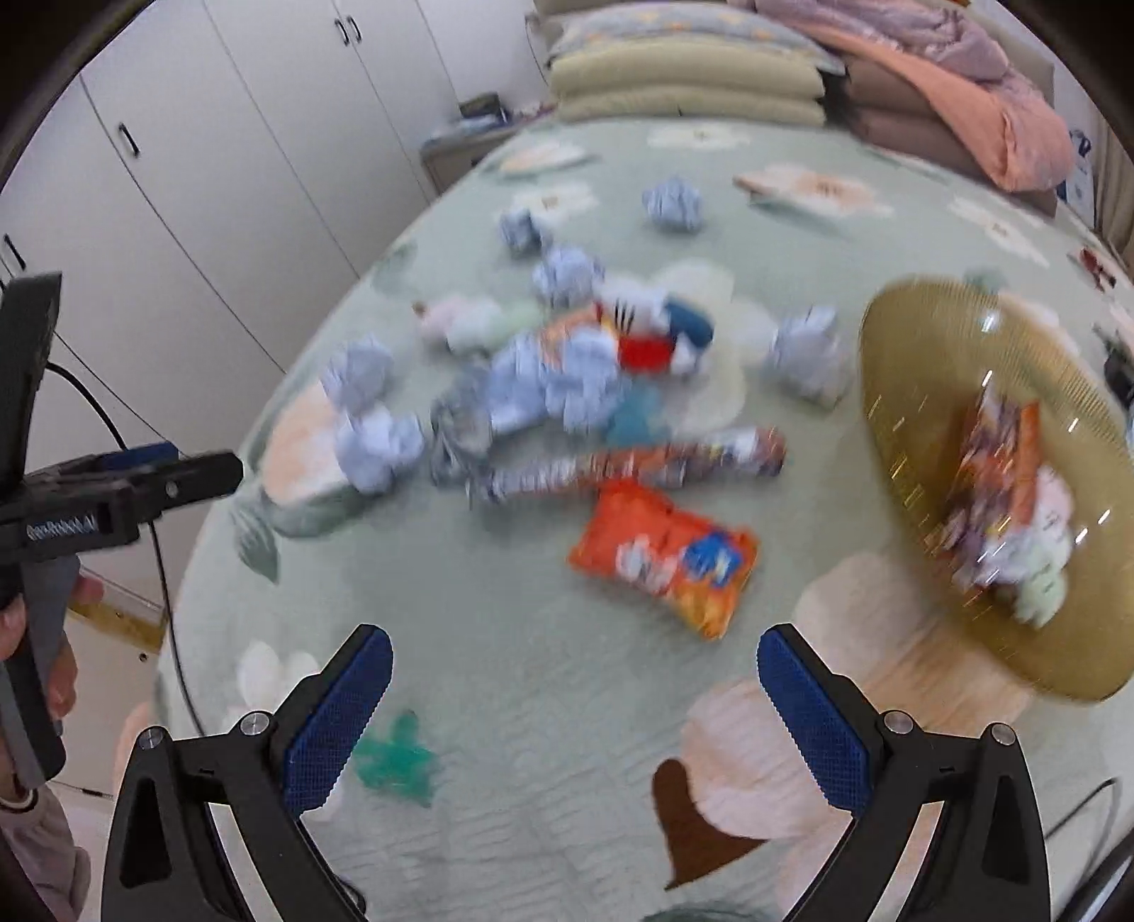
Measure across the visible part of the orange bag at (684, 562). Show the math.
Real size ≈ 8.1 cm
Endpoints: (593, 516), (741, 591)
Apparent size = √((741 - 593)² + (591 - 516)²) = 166 px
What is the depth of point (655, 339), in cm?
25.4
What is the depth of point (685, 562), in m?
0.190
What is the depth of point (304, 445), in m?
0.333
